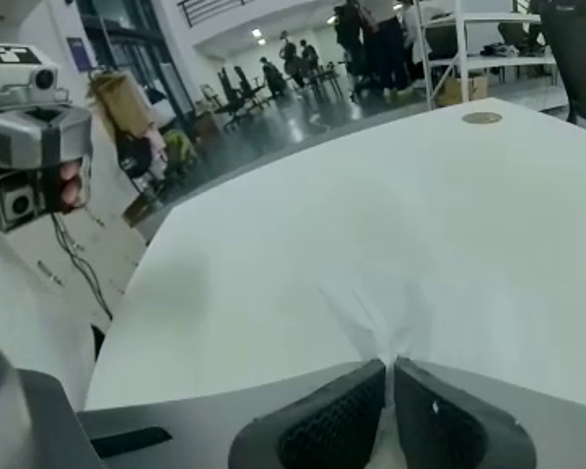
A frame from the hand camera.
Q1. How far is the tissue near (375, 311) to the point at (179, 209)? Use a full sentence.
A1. Measured point to point, the tissue near (375, 311) and the point at (179, 209) are 38.8 centimetres apart.

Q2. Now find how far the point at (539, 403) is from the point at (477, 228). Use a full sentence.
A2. Taking depth into account, the point at (477, 228) and the point at (539, 403) are 11.3 centimetres apart.

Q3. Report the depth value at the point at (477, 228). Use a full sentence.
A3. The point at (477, 228) is at a depth of 13.1 centimetres.

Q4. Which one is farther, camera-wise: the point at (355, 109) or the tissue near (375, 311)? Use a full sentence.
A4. In this photo, of the point at (355, 109) and the tissue near (375, 311), the more distant one is the point at (355, 109).

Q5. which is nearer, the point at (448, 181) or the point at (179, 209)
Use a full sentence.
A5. Between the point at (448, 181) and the point at (179, 209), the one closer to the camera is the point at (448, 181).

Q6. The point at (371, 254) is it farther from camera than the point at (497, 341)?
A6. Yes

